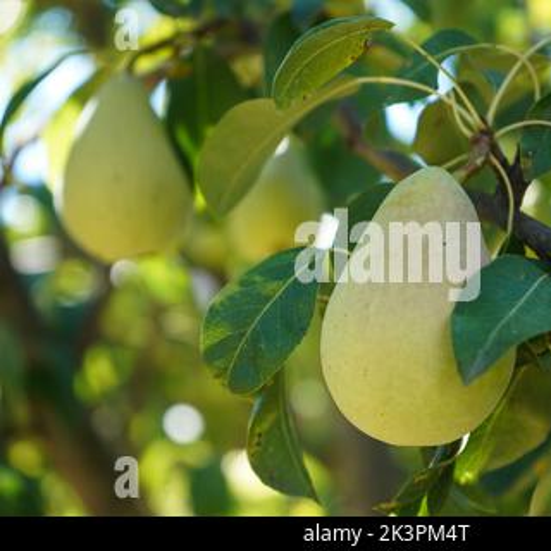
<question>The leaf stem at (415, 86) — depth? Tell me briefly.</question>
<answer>792 mm from the camera.</answer>
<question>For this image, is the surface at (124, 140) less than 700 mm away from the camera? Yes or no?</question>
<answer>no</answer>
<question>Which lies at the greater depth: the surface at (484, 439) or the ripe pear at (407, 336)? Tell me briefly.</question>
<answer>That's the surface at (484, 439).</answer>
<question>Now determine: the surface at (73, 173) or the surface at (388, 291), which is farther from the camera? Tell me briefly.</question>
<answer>It's the surface at (73, 173).</answer>
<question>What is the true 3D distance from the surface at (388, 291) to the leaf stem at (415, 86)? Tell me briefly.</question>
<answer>~132 mm</answer>
